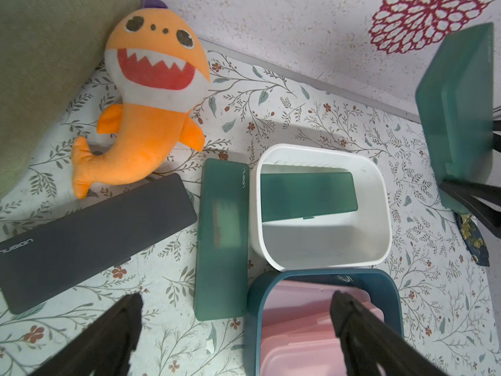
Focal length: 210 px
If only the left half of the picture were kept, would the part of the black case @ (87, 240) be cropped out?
No
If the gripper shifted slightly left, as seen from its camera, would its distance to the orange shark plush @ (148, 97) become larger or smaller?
Smaller
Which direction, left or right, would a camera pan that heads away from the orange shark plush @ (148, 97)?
Right
